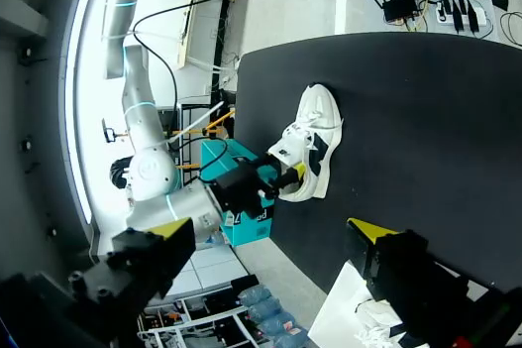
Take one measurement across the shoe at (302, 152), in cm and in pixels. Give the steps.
Real span ≈ 28.1 cm
Edges: (289, 200), (321, 86)
Apparent span = √((321 − 289)² + (200 − 86)²) = 118 px
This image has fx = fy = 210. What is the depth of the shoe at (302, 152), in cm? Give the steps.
Distance = focal length × real span / apparent span = 210 × 28.1 / 118 = 50.0 cm
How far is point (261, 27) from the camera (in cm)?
216.8
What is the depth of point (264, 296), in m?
2.25
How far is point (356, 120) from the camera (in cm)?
42.1
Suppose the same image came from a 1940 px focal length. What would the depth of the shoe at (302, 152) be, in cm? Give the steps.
Distance = focal length × real span / apparent span = 1940 × 28.1 / 118 = 462.0 cm
